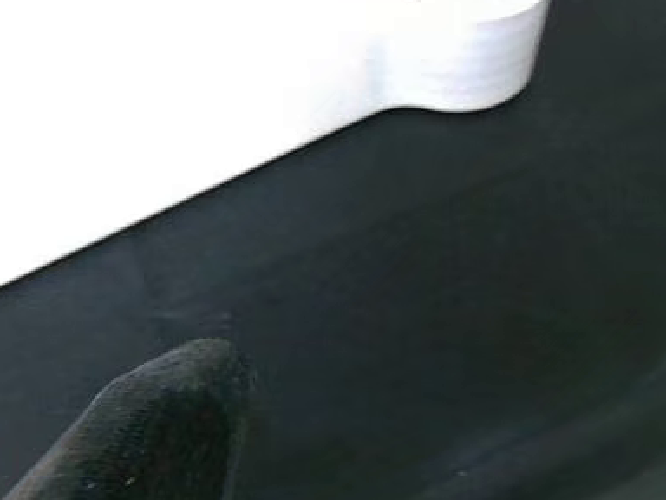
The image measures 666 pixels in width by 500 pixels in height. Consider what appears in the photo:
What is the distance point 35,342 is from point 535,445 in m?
0.128

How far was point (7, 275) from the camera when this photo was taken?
19.7 cm

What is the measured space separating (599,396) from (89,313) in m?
0.134

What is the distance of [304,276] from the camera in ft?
0.641

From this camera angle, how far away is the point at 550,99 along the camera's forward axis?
23.2 cm

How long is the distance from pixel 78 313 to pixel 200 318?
0.103 feet

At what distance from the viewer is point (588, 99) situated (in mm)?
231

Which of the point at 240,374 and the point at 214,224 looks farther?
the point at 214,224

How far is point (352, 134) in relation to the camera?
0.225 meters

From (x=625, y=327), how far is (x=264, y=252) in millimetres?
101

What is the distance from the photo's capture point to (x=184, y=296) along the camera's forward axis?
0.638ft

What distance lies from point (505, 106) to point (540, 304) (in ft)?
0.249

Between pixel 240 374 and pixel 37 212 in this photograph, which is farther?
pixel 37 212

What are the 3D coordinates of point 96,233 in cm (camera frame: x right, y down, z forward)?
(-6.4, -0.4, 20.3)

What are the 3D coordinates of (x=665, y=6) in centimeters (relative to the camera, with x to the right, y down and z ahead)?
(12.7, -9.4, 26.2)

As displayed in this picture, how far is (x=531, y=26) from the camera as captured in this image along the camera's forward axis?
21.5cm

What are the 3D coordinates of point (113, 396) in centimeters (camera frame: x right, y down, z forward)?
(-2.4, 1.6, 8.0)

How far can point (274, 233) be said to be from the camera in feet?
0.672

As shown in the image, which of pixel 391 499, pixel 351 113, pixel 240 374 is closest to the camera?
pixel 240 374

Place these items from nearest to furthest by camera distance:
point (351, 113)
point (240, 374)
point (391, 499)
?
point (240, 374) < point (391, 499) < point (351, 113)

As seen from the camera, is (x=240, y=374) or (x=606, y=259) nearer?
(x=240, y=374)

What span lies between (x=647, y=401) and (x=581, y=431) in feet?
0.064

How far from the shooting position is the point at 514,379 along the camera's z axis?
0.176 metres
